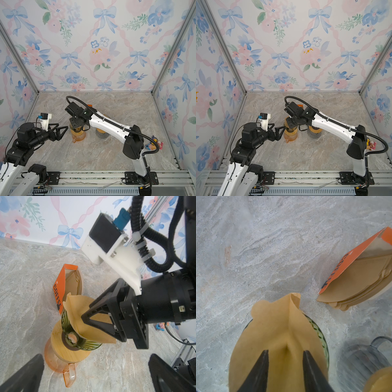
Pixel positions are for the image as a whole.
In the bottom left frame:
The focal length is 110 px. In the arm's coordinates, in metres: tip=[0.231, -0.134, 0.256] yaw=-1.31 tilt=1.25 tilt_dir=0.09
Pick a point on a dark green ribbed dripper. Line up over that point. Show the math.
Dark green ribbed dripper: pixel (87, 344)
Spot straight below the gripper: (48, 388)
Offset right in the image ≈ 0.027 m
Offset up in the image ≈ 0.046 m
Image right, in the arm's axes = (cos(yaw), sin(yaw)) = (cos(-1.31), sin(-1.31)) = (0.258, -0.966)
Image up, in the arm's axes = (-sin(yaw), cos(yaw)) = (0.966, 0.258)
Move = offset right × image right + offset up × image up = 0.027 × (0.258, -0.966) + 0.046 × (0.966, 0.258) = (0.051, -0.014) m
New position = tip + move = (0.231, -0.134) + (0.051, -0.014) = (0.282, -0.148) m
Distance to move = √(0.051² + (-0.014)²) = 0.053 m
Lined up before moving (within 0.02 m)? 0.053 ≥ 0.02, so no
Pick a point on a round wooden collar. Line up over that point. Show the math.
Round wooden collar: pixel (68, 350)
Spot straight below the gripper: (48, 388)
Offset right in the image ≈ 0.011 m
Offset up in the image ≈ 0.051 m
Image right, in the arm's axes = (cos(yaw), sin(yaw)) = (cos(-1.31), sin(-1.31)) = (0.258, -0.966)
Image up, in the arm's axes = (-sin(yaw), cos(yaw)) = (0.966, 0.258)
Move = offset right × image right + offset up × image up = 0.011 × (0.258, -0.966) + 0.051 × (0.966, 0.258) = (0.052, 0.003) m
New position = tip + move = (0.231, -0.134) + (0.052, 0.003) = (0.283, -0.131) m
Distance to move = √(0.052² + 0.003²) = 0.052 m
Lined up before moving (within 0.02 m)? 0.052 ≥ 0.02, so no
